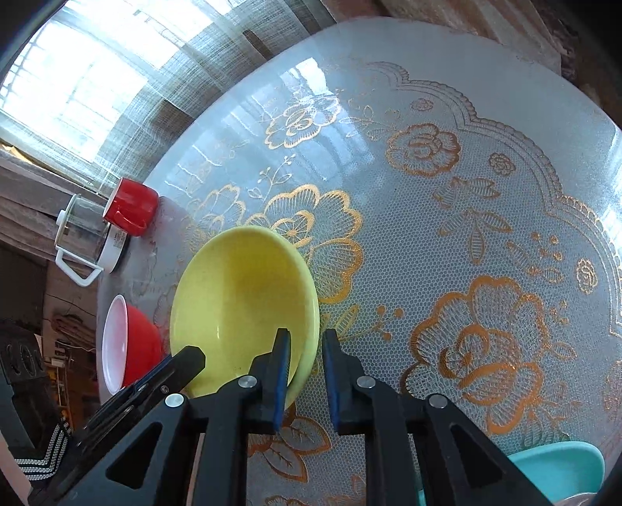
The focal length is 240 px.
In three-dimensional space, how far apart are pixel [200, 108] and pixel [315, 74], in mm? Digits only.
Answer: 579
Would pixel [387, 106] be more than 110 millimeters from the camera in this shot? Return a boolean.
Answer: true
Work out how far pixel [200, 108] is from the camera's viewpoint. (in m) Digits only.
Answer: 0.605
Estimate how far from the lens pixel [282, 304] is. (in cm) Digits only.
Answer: 14.4
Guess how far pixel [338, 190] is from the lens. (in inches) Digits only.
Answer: 6.6
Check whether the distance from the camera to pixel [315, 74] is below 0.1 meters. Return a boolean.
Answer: false
